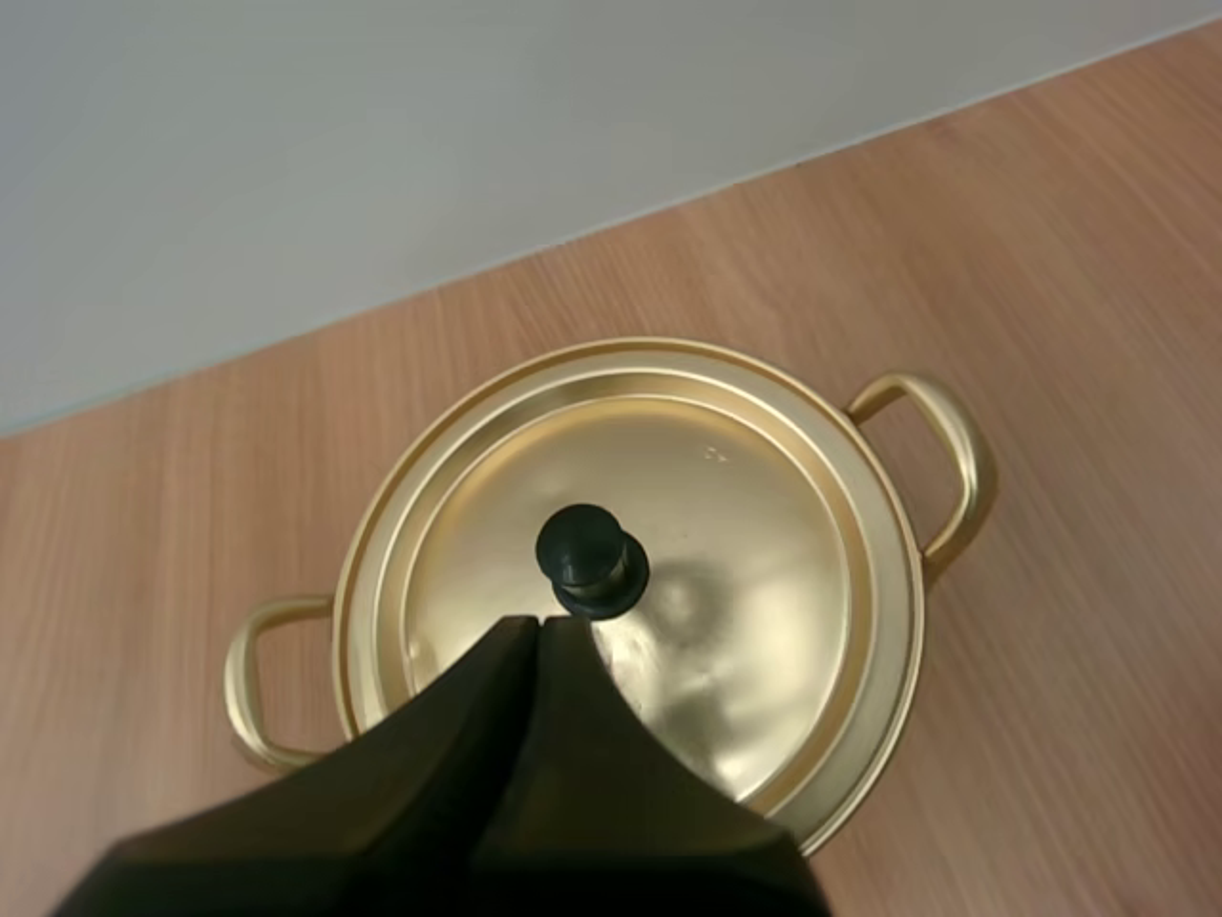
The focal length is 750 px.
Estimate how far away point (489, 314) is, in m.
0.362
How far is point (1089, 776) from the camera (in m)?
0.225
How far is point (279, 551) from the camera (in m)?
0.323
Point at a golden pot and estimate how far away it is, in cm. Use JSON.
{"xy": [913, 598], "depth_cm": 19.0}
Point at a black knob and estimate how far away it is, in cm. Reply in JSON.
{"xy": [589, 558], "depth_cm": 18.8}
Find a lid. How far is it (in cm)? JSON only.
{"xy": [764, 554], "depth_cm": 20.9}
